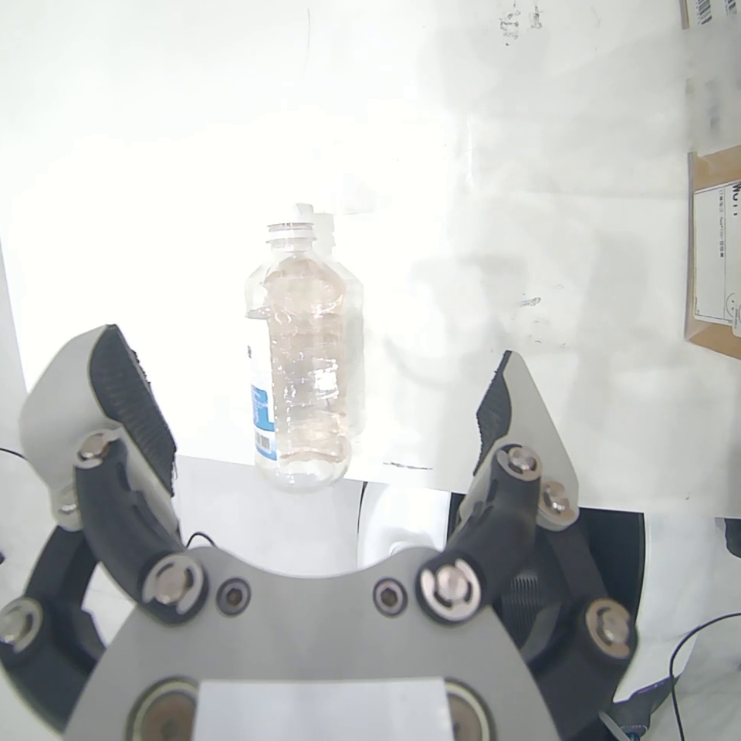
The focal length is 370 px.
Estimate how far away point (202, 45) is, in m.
0.241
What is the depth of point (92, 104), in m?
0.267
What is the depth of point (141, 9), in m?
0.244
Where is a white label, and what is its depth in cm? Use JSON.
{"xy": [259, 346], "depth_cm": 22.1}
